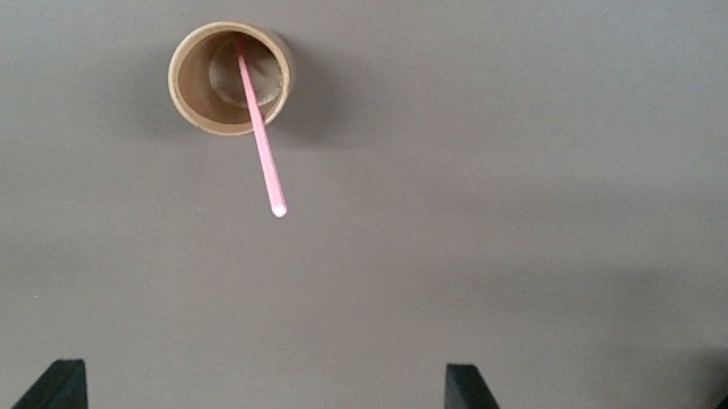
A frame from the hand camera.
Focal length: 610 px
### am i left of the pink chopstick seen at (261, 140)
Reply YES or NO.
NO

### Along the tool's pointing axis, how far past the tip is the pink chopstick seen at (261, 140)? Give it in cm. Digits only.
23.7

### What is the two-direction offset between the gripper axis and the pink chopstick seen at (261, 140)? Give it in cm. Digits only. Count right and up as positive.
(-1.9, 4.3)

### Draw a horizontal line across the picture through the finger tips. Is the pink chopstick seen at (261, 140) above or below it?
above

